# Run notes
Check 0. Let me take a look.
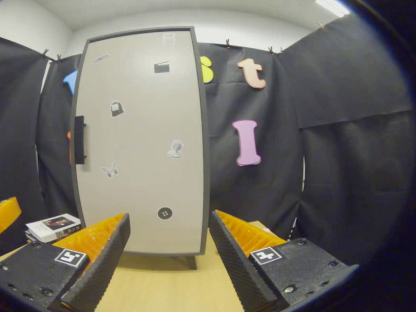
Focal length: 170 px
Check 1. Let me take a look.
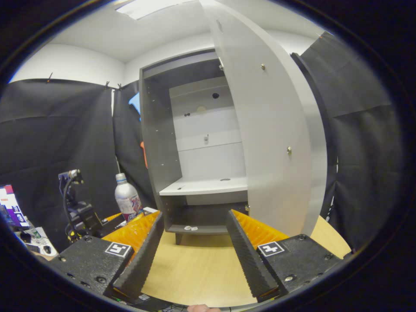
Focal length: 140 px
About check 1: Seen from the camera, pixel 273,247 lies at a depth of 64 mm.
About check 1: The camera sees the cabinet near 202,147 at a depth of 660 mm.
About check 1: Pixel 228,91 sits 628 mm from the camera.
